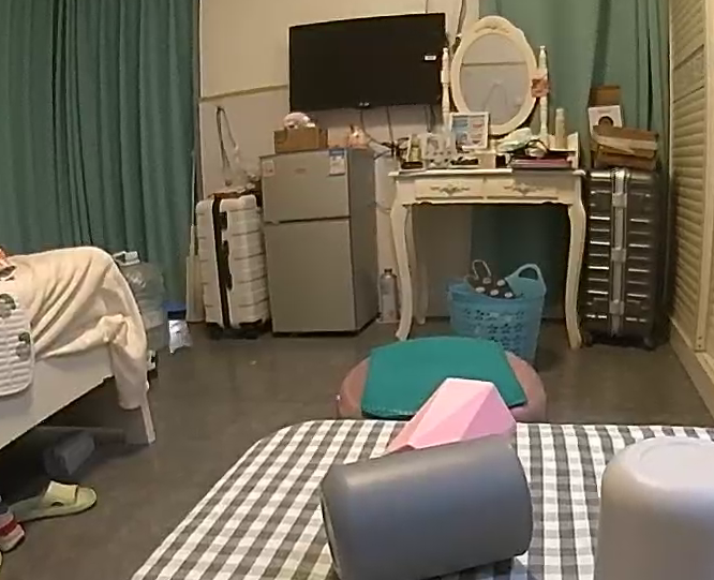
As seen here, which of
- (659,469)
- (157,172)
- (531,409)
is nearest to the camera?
(659,469)

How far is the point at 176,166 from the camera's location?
3.451 m

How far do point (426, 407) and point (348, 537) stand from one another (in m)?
0.148

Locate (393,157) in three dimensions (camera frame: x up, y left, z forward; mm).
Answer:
(614, -153, 3005)

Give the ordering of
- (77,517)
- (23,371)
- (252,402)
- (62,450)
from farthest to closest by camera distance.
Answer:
1. (252,402)
2. (62,450)
3. (77,517)
4. (23,371)

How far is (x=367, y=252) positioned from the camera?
116.68 inches

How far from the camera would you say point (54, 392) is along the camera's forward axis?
4.873 ft

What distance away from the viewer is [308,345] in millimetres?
2811

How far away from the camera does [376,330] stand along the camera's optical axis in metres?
2.932

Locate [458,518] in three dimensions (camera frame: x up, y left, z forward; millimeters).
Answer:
(-113, -49, 311)

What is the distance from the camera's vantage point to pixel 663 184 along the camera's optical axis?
247.0 cm

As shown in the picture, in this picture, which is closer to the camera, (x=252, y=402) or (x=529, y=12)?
(x=252, y=402)

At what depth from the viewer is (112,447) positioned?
186.7 cm

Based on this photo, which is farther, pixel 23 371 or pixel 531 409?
pixel 23 371

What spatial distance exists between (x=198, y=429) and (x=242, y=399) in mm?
263

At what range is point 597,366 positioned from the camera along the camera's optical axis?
2.263 m

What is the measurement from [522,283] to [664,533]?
211.4cm

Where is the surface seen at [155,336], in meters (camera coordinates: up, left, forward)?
(-0.176, 0.924, 2.941)

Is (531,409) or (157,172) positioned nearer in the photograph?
(531,409)

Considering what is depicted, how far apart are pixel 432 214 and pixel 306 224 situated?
1.786 ft

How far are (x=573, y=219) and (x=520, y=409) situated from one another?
1.872 m

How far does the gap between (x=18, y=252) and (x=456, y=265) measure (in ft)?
7.659

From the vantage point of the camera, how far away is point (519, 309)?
2.103 m
